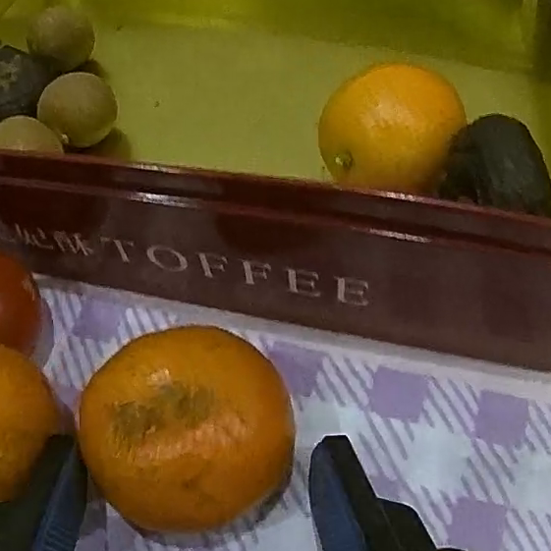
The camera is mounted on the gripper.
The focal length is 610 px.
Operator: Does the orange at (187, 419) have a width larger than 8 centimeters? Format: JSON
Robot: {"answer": false}
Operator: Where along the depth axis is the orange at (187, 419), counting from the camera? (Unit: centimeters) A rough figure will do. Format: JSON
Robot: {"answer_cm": 10}
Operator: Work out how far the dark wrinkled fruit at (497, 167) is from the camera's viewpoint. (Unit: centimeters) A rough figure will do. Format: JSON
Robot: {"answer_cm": 12}
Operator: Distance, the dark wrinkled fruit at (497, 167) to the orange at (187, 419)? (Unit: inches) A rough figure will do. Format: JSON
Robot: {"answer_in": 3}
